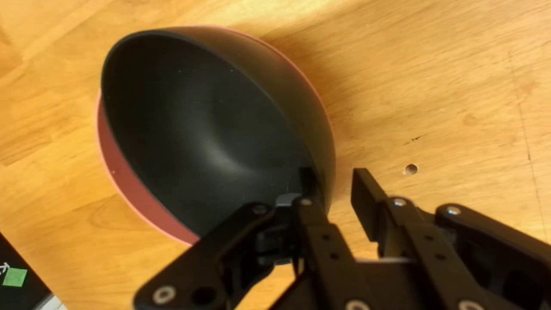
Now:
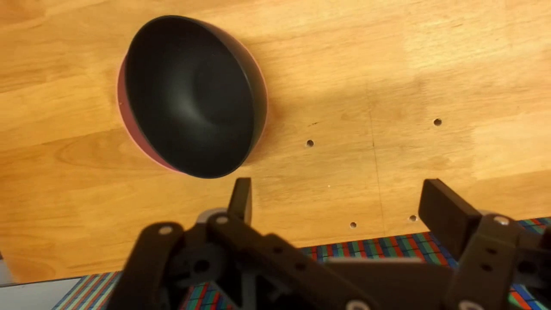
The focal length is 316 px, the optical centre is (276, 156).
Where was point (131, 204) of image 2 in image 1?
hidden
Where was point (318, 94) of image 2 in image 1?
[417, 91]
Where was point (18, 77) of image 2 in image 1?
[24, 141]
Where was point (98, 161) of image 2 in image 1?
[135, 223]
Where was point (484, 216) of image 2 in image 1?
on the gripper
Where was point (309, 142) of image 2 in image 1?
[409, 167]
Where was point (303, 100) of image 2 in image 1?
[391, 105]
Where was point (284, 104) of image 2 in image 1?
[360, 117]
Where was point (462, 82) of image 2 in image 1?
out of view
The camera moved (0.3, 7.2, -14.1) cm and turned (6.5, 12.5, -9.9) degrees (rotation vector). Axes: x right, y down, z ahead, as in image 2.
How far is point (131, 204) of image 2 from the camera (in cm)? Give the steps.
Same point in image 1: hidden, so can't triangulate
Depth ≈ 46.6 cm
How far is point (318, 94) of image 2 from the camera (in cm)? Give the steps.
Same point in image 1: (417, 91)
Lens distortion: small
Without the rotation = (417, 91) rotated by (-6.5, -12.5, 9.9) degrees = (345, 148)
Shift in y = 148 - 94 = 54 px
Pixels from centre = 148 - 156 = -8 px
Depth = (focal length · move down - pixels from centre · move ahead) / shift = (316 · 7.2 - (-8) · (-14.1)) / 54 = (2275.2 - 112.8) / 54 = 2162.4 / 54 = 40.0 cm
